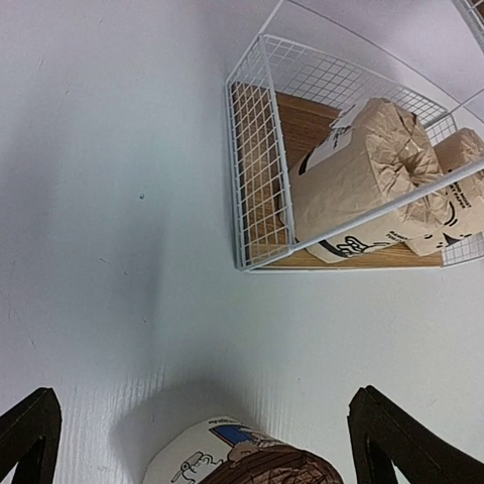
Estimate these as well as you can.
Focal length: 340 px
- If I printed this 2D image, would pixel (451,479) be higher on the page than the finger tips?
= No
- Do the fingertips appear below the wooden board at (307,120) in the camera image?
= Yes
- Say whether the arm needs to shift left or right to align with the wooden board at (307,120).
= right
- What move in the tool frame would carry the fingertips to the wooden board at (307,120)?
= Right 0.109 m, up 0.052 m, forward 0.308 m
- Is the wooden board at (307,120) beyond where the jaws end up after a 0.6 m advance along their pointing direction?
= No
